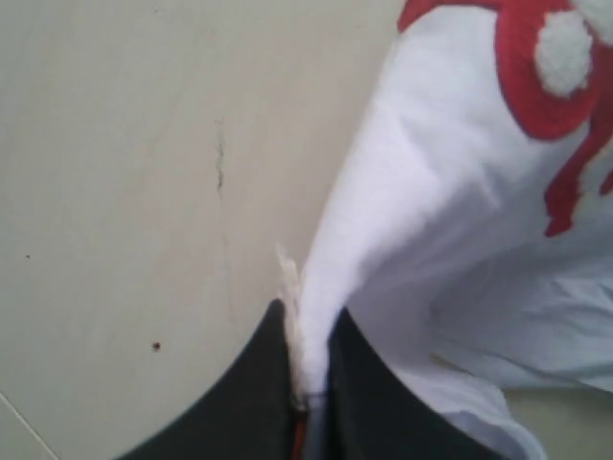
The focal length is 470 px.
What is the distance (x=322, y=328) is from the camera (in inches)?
3.89

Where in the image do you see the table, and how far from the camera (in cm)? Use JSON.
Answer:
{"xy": [124, 192], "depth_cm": 42.6}

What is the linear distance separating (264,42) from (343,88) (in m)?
0.075

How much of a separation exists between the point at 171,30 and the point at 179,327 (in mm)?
253

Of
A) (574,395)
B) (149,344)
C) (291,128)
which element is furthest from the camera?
(149,344)

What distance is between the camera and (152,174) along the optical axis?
0.413m

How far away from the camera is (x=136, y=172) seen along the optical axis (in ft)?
1.374

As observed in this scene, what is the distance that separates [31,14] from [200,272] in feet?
0.989

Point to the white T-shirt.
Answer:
(420, 219)

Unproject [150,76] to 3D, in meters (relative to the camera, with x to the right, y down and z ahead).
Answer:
(-0.132, -0.113, 0.407)

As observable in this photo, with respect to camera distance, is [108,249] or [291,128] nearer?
[291,128]

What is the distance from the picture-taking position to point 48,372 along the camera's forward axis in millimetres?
478

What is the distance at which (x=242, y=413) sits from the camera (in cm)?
6.9

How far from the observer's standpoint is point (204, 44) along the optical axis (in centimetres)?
38.5

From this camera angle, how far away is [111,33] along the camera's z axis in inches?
16.55

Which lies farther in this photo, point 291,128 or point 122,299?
point 122,299

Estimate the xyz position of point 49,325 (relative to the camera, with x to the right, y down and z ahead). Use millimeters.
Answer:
(-253, 116, 473)

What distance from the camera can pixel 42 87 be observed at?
455 mm

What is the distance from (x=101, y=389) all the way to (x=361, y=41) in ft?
1.284

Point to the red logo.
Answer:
(550,86)
